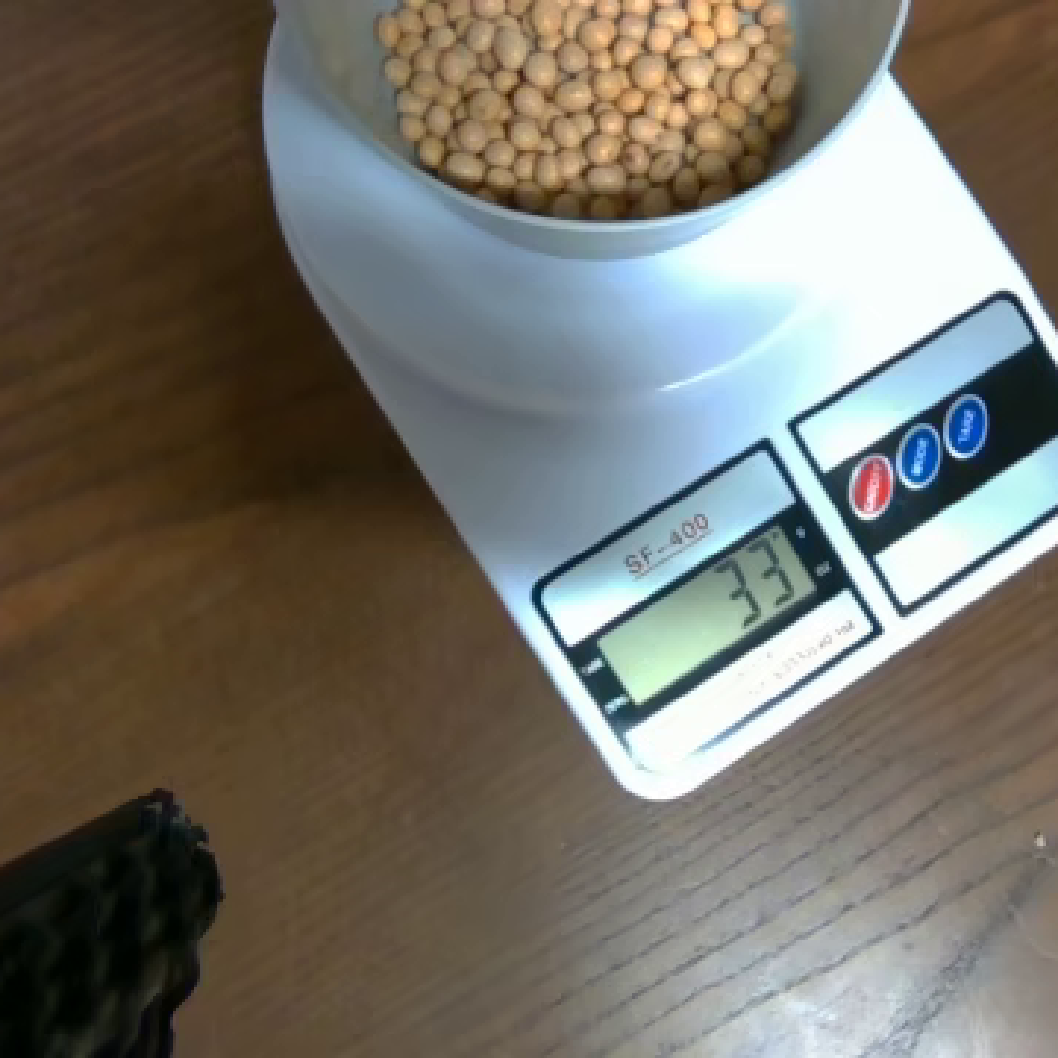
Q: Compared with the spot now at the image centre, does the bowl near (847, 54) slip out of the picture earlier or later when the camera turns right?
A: Later
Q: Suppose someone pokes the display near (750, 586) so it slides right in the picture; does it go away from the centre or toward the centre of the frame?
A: Away from the centre
